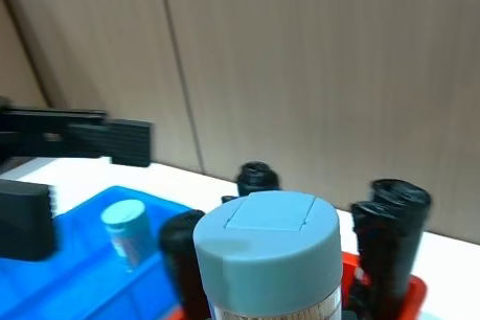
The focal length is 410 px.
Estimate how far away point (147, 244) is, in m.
0.473
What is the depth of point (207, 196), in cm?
63.0
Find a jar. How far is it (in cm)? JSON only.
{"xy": [269, 255], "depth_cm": 10.5}
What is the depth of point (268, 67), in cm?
51.6
